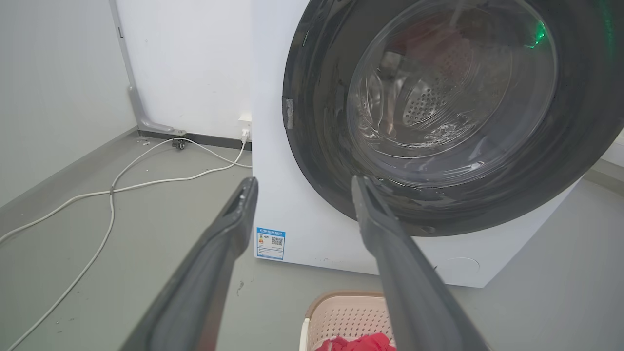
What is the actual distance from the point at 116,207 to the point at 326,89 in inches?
32.55

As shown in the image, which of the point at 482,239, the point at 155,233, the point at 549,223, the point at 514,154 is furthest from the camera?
the point at 549,223

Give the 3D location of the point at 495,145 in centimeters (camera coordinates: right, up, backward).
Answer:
(32.1, 3.9, -40.9)

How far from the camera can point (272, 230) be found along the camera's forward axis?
0.561 m

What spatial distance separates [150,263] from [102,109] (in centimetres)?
67.2

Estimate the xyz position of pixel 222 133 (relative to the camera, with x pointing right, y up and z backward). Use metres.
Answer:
(-0.429, 0.164, -1.153)

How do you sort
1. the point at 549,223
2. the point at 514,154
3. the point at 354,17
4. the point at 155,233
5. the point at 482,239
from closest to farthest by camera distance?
the point at 354,17
the point at 514,154
the point at 482,239
the point at 155,233
the point at 549,223

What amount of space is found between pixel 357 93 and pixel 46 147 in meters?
0.977

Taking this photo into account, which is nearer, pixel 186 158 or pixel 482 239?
pixel 482 239

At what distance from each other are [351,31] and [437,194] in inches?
12.31

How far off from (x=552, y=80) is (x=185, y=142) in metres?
1.281

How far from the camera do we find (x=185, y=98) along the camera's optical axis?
1.061 m

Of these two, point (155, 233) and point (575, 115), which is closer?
point (575, 115)

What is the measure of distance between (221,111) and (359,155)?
0.860 meters

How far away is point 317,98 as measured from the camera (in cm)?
35.9

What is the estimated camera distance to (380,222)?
73 millimetres

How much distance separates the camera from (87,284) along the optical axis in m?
0.551

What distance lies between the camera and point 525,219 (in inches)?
18.68

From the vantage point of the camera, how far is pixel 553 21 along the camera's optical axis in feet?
0.920

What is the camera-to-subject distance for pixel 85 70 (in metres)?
0.795

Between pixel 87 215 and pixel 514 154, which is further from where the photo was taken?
pixel 87 215

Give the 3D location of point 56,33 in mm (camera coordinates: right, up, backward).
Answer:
(-770, 406, -670)

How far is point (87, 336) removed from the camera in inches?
18.11
